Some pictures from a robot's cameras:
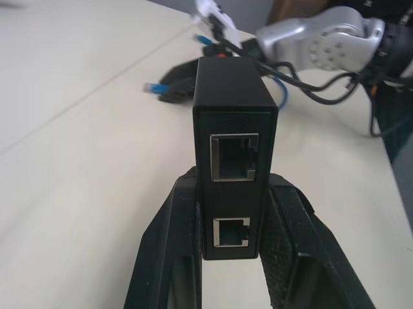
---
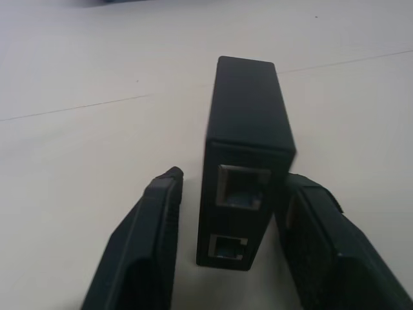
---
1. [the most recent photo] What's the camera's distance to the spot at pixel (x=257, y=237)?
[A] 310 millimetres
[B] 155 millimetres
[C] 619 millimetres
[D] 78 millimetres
[D] 78 millimetres
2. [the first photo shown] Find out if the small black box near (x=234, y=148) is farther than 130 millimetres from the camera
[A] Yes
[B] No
[B] No
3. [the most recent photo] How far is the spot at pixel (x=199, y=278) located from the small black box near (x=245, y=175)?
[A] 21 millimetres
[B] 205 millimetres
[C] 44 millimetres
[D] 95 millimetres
[C] 44 millimetres
